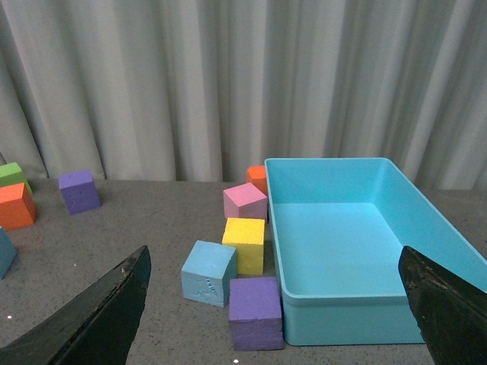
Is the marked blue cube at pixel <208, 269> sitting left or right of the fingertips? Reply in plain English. Looks like left.
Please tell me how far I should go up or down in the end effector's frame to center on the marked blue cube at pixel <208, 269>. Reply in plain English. The marked blue cube at pixel <208, 269> is 22.4cm down.
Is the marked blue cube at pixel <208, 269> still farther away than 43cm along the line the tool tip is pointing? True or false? False.
